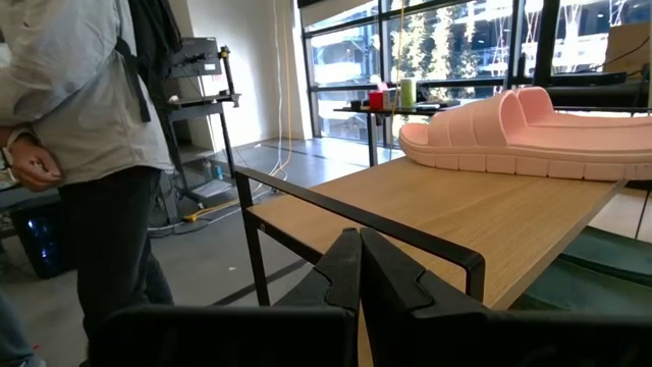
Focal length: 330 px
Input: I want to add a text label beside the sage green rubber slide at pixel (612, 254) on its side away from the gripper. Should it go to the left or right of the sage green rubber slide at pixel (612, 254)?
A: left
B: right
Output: B
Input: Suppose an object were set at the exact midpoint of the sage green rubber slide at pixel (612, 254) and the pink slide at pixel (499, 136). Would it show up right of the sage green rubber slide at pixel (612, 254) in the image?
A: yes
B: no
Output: B
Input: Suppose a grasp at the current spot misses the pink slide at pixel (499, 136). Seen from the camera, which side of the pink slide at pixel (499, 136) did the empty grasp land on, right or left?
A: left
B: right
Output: A
